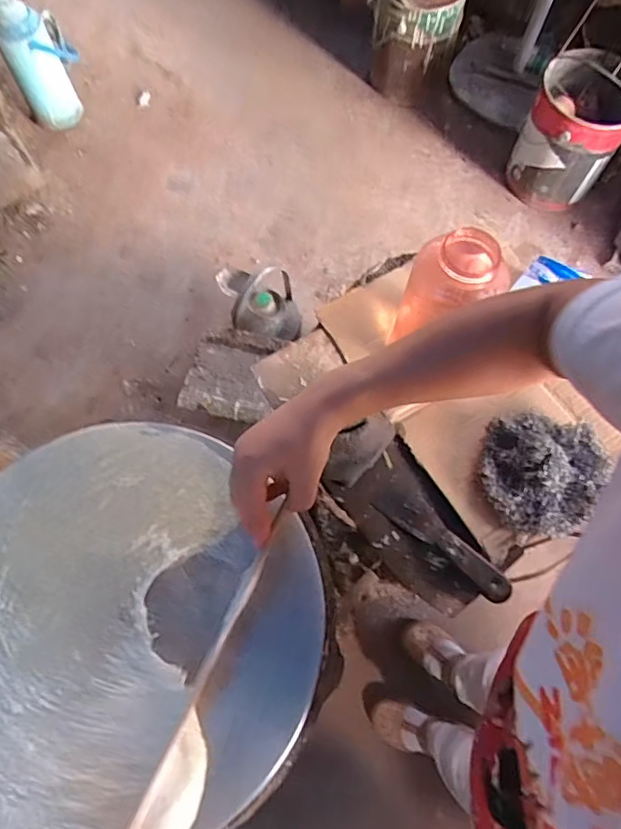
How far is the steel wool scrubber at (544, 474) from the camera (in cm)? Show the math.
Edges: (476, 471), (612, 471)
Actual span ≈ 15.9 cm
Span in the image = 612 - 476 = 136 px
Focal length ≈ 540 px
Distance = focal length * actual span / span in the image = 540 * 15.9 / 136 = 63.1 cm
